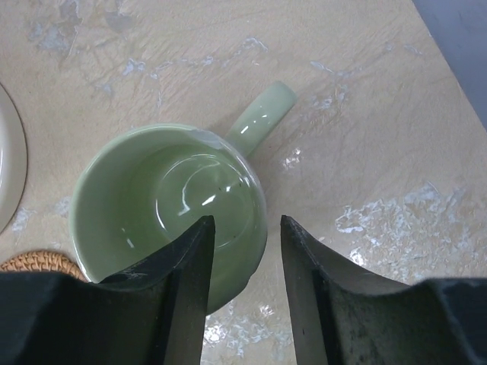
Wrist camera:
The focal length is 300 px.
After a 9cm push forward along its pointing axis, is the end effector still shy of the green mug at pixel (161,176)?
no
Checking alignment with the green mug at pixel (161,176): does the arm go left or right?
left
